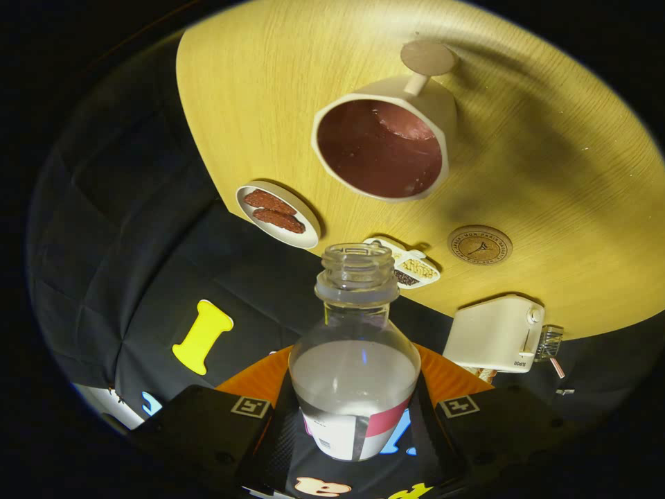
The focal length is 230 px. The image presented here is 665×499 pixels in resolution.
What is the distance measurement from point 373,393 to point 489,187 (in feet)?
0.823

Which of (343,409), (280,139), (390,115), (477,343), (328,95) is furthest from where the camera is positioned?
(477,343)

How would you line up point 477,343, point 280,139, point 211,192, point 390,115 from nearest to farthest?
1. point 390,115
2. point 280,139
3. point 477,343
4. point 211,192

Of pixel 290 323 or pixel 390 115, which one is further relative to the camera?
pixel 290 323

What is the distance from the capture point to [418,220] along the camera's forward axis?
321mm

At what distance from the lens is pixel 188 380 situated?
567 millimetres

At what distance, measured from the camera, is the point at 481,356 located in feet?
1.032

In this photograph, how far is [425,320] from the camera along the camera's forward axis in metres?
0.663

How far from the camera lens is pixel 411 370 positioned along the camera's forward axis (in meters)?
0.084

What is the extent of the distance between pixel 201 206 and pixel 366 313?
3.219ft

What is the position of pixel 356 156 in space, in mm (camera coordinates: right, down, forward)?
(17, -84, 163)

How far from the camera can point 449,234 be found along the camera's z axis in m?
0.308

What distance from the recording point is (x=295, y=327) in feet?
2.207

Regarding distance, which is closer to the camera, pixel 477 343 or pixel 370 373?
pixel 370 373

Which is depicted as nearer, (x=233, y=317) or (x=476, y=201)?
(x=476, y=201)

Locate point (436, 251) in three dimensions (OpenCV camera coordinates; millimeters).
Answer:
(181, 4, 367)

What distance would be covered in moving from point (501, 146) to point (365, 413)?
0.828 ft

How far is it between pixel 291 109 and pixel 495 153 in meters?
0.228

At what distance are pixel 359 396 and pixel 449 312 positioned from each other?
62.2cm

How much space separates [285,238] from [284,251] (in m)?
0.264

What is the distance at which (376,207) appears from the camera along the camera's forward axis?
0.342 meters

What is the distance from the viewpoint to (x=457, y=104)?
0.133 m

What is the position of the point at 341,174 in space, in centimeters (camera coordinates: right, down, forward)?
(0.5, -6.3, 15.7)
